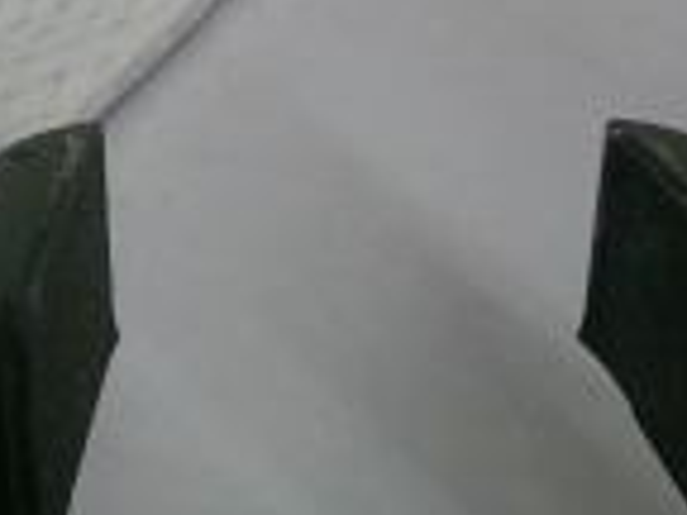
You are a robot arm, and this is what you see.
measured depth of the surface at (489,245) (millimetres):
144
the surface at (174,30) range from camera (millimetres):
166
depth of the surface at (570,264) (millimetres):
141
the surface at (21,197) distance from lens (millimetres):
87
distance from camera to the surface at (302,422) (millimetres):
137
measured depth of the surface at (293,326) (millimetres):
143
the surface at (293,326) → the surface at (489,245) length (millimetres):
29
